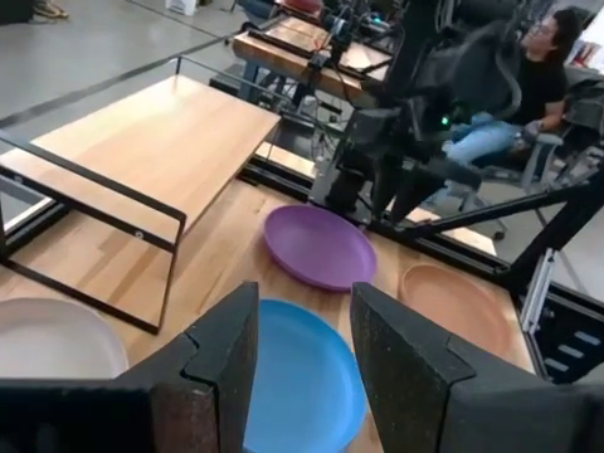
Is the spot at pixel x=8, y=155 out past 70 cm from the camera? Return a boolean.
false
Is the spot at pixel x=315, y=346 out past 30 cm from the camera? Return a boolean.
true
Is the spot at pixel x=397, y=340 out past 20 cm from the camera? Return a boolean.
false
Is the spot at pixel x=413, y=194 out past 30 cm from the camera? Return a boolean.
true
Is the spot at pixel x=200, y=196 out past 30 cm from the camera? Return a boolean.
true
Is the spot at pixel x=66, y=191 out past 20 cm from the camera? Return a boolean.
true
